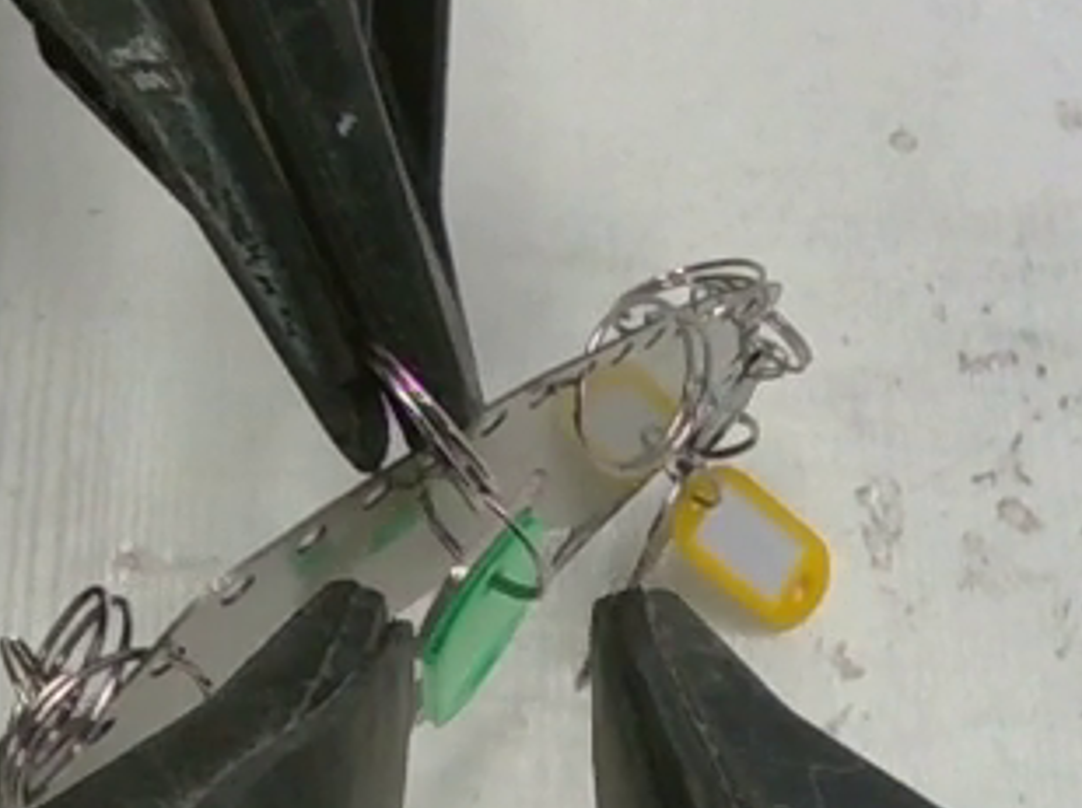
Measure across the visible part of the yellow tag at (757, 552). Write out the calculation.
Physical size ≈ 3.9 cm
Edges: (685, 494), (819, 601)
Size in the image = √((819 - 685)² + (601 - 494)²) = 171 px
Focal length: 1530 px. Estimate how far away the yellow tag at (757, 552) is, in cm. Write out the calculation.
Distance from the camera = focal length · physical size / size in the image = 1530 · 3.9 / 171 = 34.9 cm
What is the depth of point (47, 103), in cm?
36.9
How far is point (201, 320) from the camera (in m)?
0.351
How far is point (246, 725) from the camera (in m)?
0.103
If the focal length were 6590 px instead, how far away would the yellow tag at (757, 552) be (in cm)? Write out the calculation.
Distance from the camera = focal length · physical size / size in the image = 6590 · 3.9 / 171 = 150.3 cm
